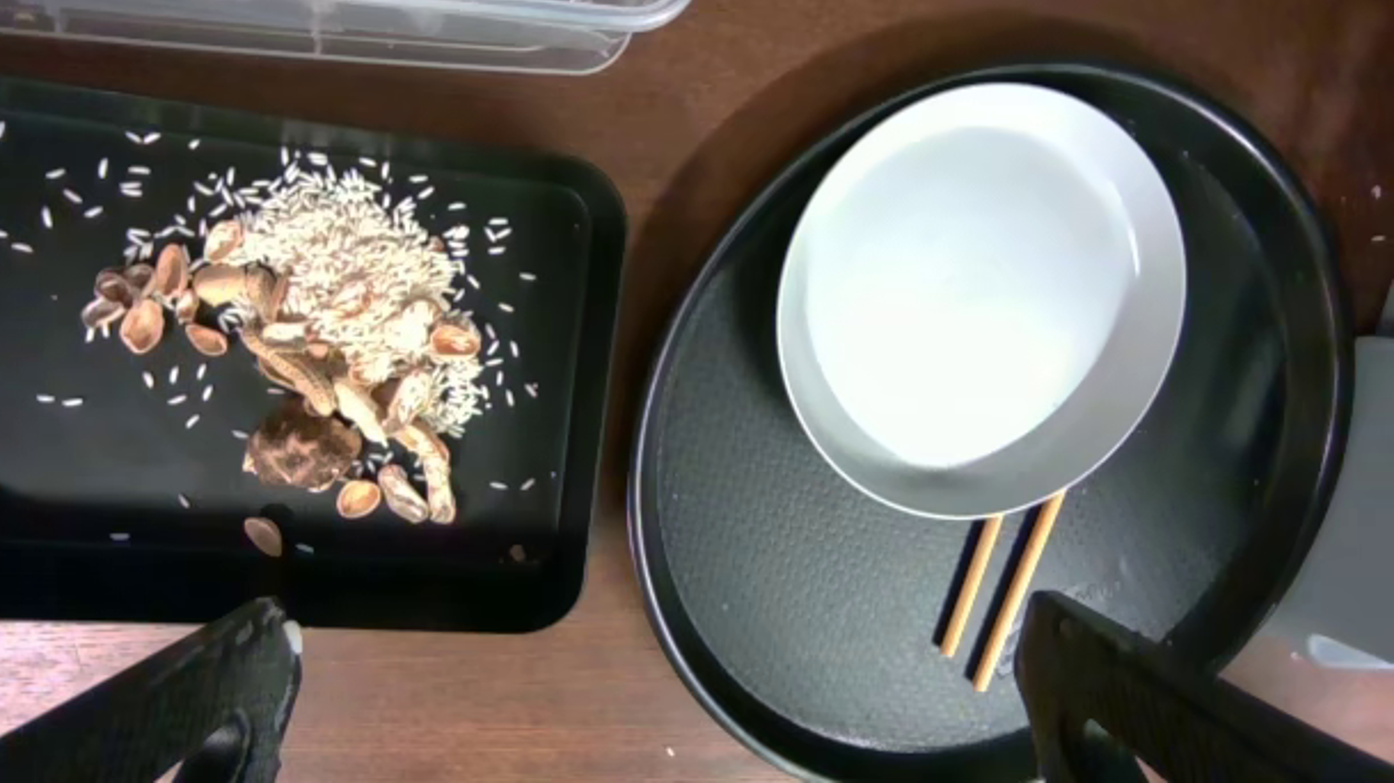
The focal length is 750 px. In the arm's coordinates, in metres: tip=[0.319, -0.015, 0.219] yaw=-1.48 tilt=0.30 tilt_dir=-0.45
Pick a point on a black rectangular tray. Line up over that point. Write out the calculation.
Black rectangular tray: pixel (24, 509)
Going straight down, the gripper lands at: (575, 349)
Offset right in the picture ≈ -0.220 m
Offset up in the picture ≈ -0.061 m
Picture right, in the arm's axes = (cos(yaw), sin(yaw)) = (cos(-1.48), sin(-1.48)) = (0.091, -0.996)
Picture up, in the arm's axes = (-sin(yaw), cos(yaw)) = (0.996, 0.091)
Move = offset right * picture right + offset up * picture up = -0.220 * (0.091, -0.996) + (-0.061) * (0.996, 0.091) = (-0.081, 0.214) m
Target = tip + move = (0.319, -0.015) + (-0.081, 0.214) = (0.238, 0.199) m
Length of the move = sqrt((-0.081)^2 + 0.214^2) = 0.229 m
Lined up before the move (within 0.02 m)? 0.229 >= 0.02, so no
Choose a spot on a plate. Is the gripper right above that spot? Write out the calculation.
Plate: pixel (983, 291)
Going straight down, the gripper lands at: (575, 349)
Offset right in the picture ≈ 0.186 m
Offset up in the picture ≈ 0.023 m
Picture right, in the arm's axes = (cos(yaw), sin(yaw)) = (cos(-1.48), sin(-1.48)) = (0.091, -0.996)
Picture up, in the arm's axes = (-sin(yaw), cos(yaw)) = (0.996, 0.091)
Move = offset right * picture right + offset up * picture up = 0.186 * (0.091, -0.996) + 0.023 * (0.996, 0.091) = (0.040, -0.183) m
Target = tip + move = (0.319, -0.015) + (0.040, -0.183) = (0.359, -0.198) m
Length of the move = sqrt(0.040^2 + (-0.183)^2) = 0.187 m
Lined up (within 0.02 m)? 0.187 >= 0.02, so no
